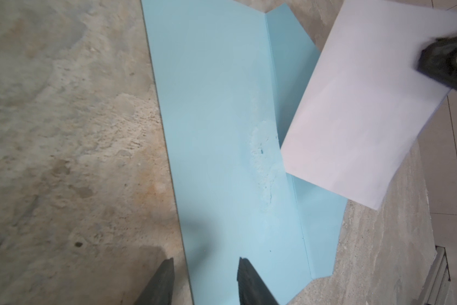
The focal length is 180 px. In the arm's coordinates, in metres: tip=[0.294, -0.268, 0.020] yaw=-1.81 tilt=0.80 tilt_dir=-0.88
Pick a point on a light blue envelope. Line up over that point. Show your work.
Light blue envelope: pixel (234, 58)
Where the gripper would land: (192, 261)
Offset right in the image: about 0.031 m
Offset up in the image: about 0.129 m
Image right, in the arm's axes = (cos(yaw), sin(yaw)) = (cos(-1.81), sin(-1.81)) = (-0.237, -0.972)
Image up, in the arm's axes = (-sin(yaw), cos(yaw)) = (0.972, -0.237)
Move = offset right * image right + offset up * image up = 0.031 * (-0.237, -0.972) + 0.129 * (0.972, -0.237) = (0.118, -0.061) m
Target = tip + move = (0.294, -0.268) + (0.118, -0.061) = (0.412, -0.329) m
Length of the move = sqrt(0.118^2 + (-0.061)^2) = 0.133 m
Lined up to begin with (within 0.02 m)? 0.133 >= 0.02, so no
